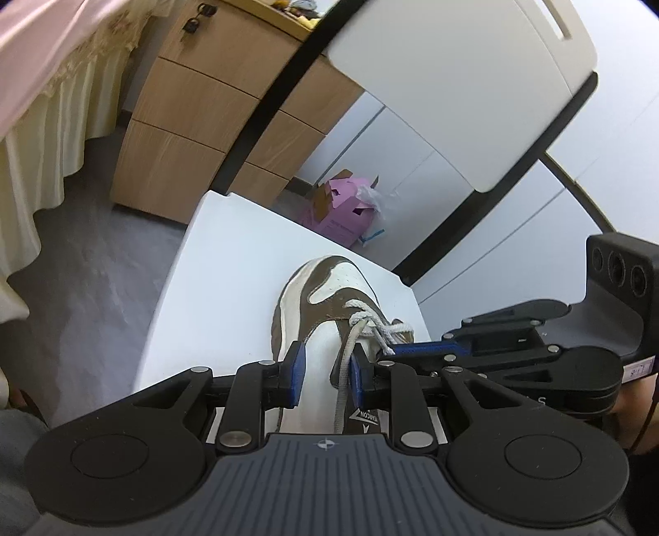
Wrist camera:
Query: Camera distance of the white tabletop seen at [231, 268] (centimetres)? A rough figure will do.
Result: Approximately 27 cm.
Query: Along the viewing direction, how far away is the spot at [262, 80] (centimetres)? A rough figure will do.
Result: Close to 49 cm.
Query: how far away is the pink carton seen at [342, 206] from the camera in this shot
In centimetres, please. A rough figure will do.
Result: Approximately 85 cm.
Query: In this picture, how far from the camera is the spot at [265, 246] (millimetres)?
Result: About 322 mm from the camera.
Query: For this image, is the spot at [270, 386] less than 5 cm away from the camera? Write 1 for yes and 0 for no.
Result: 0
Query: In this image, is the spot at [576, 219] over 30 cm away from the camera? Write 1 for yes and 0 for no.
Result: 1
